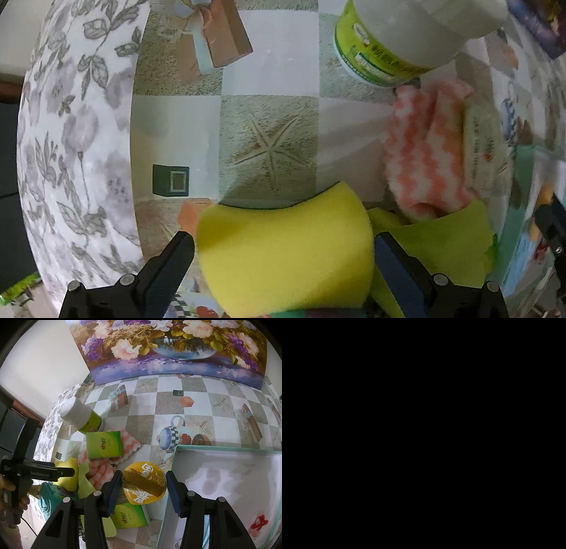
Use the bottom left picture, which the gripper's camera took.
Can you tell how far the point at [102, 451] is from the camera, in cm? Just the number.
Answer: 17.3
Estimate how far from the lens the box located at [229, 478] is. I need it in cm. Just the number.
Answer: 13.5
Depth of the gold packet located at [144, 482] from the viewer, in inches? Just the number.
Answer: 4.3
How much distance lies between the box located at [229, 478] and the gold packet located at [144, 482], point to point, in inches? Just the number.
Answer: 5.9
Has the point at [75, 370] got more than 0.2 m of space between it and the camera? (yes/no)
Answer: Yes
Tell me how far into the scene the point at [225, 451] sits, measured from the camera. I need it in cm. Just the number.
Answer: 14.1
